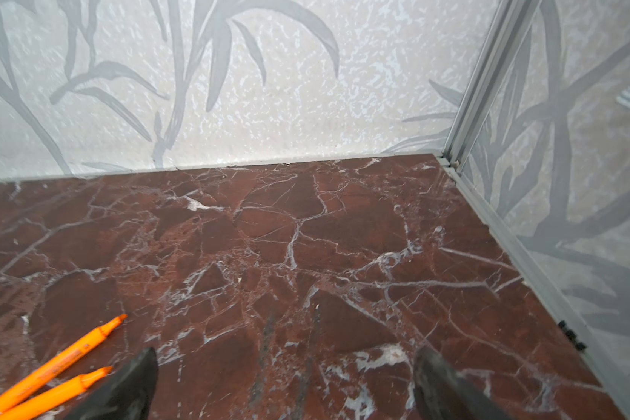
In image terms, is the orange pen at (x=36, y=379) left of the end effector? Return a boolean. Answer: True
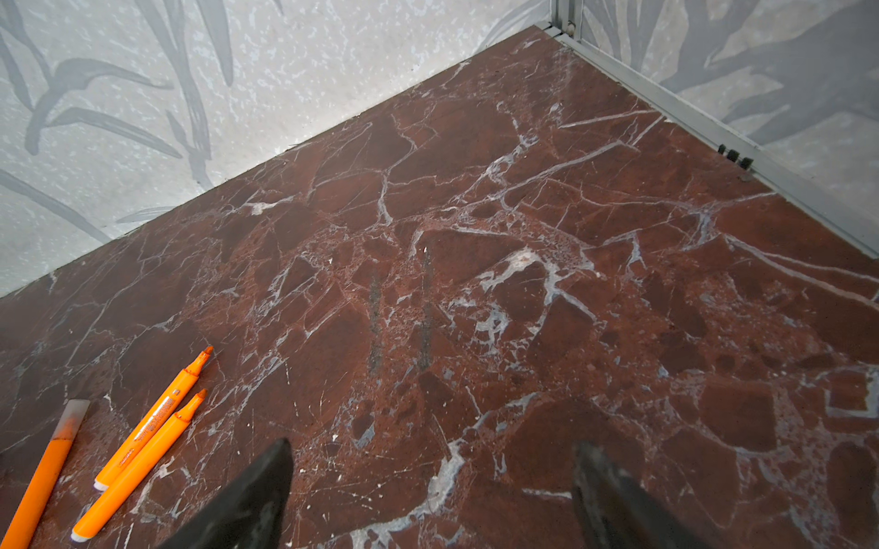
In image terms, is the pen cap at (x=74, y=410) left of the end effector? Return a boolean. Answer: True
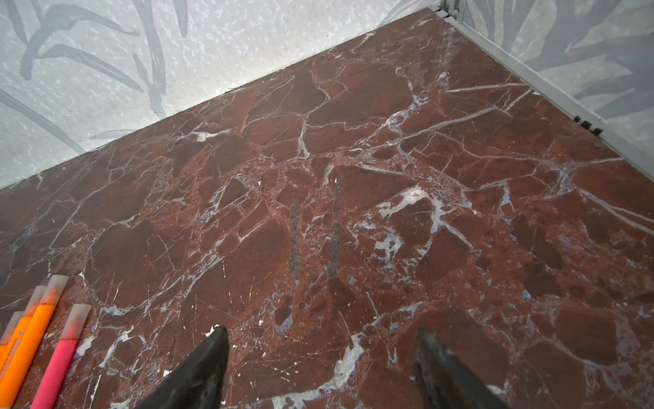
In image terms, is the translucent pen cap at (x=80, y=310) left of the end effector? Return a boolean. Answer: True
